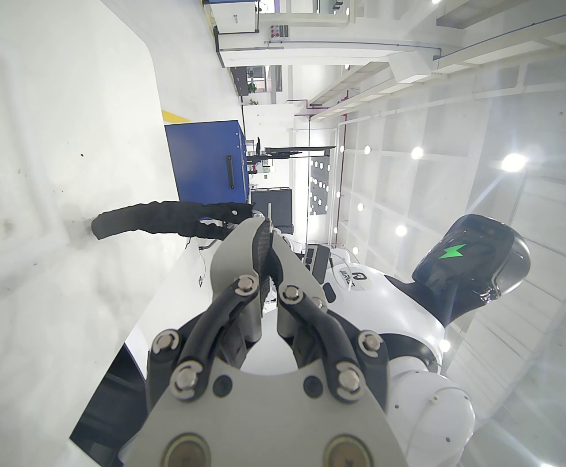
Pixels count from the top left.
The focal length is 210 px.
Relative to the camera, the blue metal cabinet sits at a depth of 88.3 centimeters.
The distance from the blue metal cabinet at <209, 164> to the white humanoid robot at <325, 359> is 92.9 centimeters.
